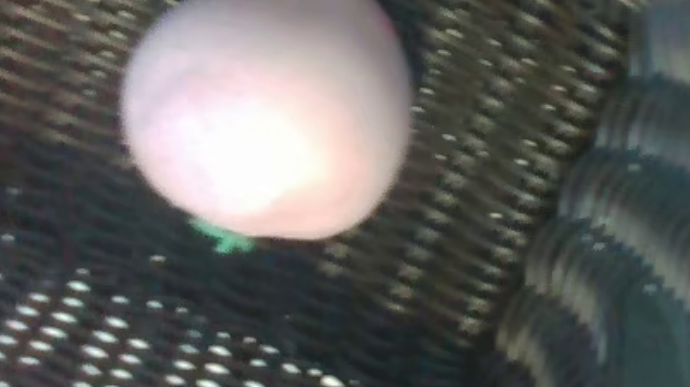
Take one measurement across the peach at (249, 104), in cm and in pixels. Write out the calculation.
Real span ≈ 6.6 cm
Edge pixels: (121, 104), (410, 104)
Span in the image = 410 - 121 = 289 px
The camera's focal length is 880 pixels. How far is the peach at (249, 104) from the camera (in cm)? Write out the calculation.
Distance from the camera = focal length * real span / span in the image = 880 * 6.6 / 289 = 20.1 cm
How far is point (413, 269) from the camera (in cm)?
24.7
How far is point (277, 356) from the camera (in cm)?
24.9
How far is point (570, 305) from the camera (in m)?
0.224
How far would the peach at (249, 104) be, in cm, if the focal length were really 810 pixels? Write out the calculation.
Distance from the camera = focal length * real span / span in the image = 810 * 6.6 / 289 = 18.5 cm
